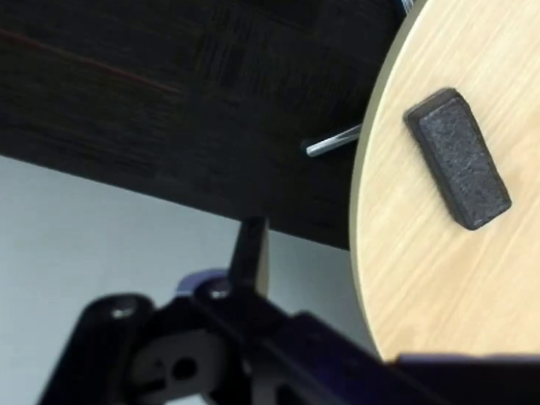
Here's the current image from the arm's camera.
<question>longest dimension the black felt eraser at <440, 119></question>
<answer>12.9 cm.</answer>
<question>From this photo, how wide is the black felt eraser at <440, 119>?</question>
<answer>5.2 cm.</answer>
